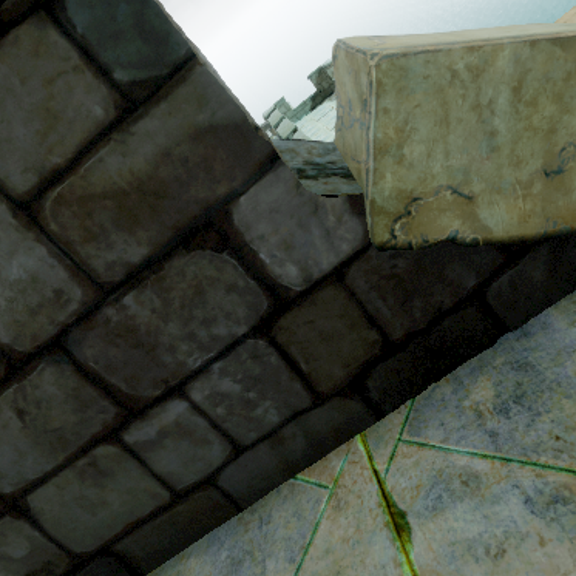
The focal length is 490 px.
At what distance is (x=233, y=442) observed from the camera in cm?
161

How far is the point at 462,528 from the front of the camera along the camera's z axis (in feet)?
4.19

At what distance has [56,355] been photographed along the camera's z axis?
140 cm

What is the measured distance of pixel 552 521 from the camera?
3.87ft

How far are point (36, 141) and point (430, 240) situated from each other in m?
1.04

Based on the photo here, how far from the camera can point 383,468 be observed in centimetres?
152

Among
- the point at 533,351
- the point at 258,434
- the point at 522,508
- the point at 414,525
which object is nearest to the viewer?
the point at 522,508

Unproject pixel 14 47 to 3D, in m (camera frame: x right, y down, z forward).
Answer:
(-0.63, -0.55, 1.01)

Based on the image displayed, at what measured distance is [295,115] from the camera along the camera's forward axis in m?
22.7

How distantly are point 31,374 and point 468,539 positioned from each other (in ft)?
3.89

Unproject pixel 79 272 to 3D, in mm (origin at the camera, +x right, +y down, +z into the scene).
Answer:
(-563, -44, 1285)

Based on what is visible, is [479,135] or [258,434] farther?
[258,434]

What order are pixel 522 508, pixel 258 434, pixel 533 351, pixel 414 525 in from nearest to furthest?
pixel 522 508 → pixel 414 525 → pixel 533 351 → pixel 258 434

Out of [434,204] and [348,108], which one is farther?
[348,108]

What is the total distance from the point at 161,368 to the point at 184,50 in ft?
2.89

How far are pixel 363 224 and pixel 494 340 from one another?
0.56m

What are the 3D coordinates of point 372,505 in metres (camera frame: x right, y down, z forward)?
(0.22, 0.57, 1.46)

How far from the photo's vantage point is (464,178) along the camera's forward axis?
4.24 feet

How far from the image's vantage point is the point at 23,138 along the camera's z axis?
43.4 inches

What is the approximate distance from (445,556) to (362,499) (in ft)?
0.91

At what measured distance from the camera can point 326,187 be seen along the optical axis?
136cm

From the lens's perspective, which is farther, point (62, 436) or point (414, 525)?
point (62, 436)

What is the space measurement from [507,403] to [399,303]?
1.19 ft
